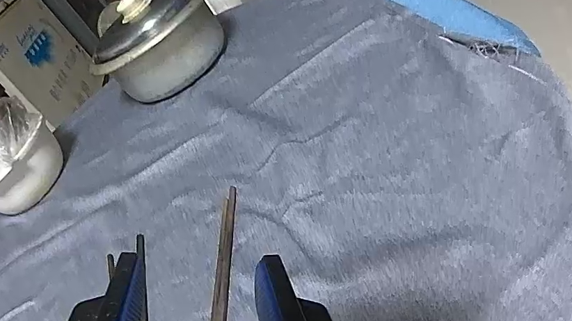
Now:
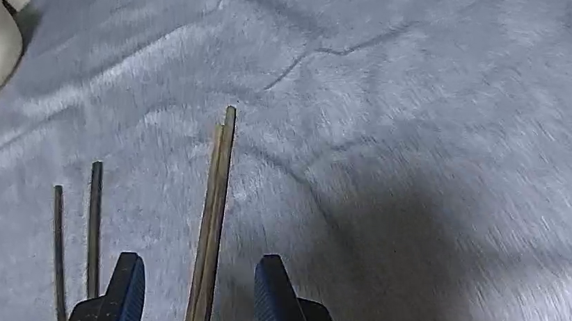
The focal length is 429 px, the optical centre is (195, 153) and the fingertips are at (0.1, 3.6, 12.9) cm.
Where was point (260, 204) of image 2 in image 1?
[255, 242]
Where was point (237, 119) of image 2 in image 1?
[237, 194]
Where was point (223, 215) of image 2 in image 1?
[231, 253]
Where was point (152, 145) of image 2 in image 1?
[178, 219]
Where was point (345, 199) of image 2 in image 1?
[308, 230]
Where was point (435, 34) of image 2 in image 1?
[365, 118]
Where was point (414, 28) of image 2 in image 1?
[351, 117]
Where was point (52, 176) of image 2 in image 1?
[103, 249]
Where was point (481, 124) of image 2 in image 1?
[393, 170]
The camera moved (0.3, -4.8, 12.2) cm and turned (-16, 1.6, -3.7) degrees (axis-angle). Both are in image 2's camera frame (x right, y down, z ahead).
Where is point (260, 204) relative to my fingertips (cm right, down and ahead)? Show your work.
Match in image 1: (255, 242)
Lens distortion: small
Corrected for the turn = (255, 242) rotated by (16, -1.6, 3.7) degrees = (240, 124)
Disparity in y = 124 - 204 = -80 px
Pixels from centre = 124 - 153 = -29 px
Depth = (focal length · move down - pixels from centre · move ahead) / disparity = (429 · (-4.8) - (-29) · 12.2) / (-80) = (-2059.2 - (-353.8)) / (-80) = -1705.4 / (-80) = 21.3 cm
Right of the camera = (x - centre x) · depth / focal length = (260 - 195) · 21.3 / 429 = 3.2 cm
Down from the camera = (y - centre y) · depth / focal length = (204 - 153) · 21.3 / 429 = 2.5 cm
From the fingertips = (right, down, depth) - fingertips = (3.2, 2.5, 21.3) - (0.1, 3.6, 12.9) = (3.1, -1.1, 8.4) cm
Between the fingers? no
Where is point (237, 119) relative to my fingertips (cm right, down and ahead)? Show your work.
Match in image 1: (237, 194)
Lens distortion: small
Corrected for the turn = (237, 194) rotated by (16, -1.6, 3.7) degrees = (226, 76)
Disparity in y = 76 - 119 = -43 px
Pixels from centre = 76 - 153 = -77 px
Depth = (focal length · move down - pixels from centre · move ahead) / disparity = (429 · (-4.8) - (-77) · 12.2) / (-43) = (-2059.2 - (-939.4)) / (-43) = -1119.8 / (-43) = 26.0 cm
Right of the camera = (x - centre x) · depth / focal length = (237 - 195) · 26.0 / 429 = 2.5 cm
Down from the camera = (y - centre y) · depth / focal length = (119 - 153) · 26.0 / 429 = -2.1 cm
From the fingertips = (right, down, depth) - fingertips = (2.5, -2.1, 26.0) - (0.1, 3.6, 12.9) = (2.4, -5.7, 13.1) cm
Between the fingers? no
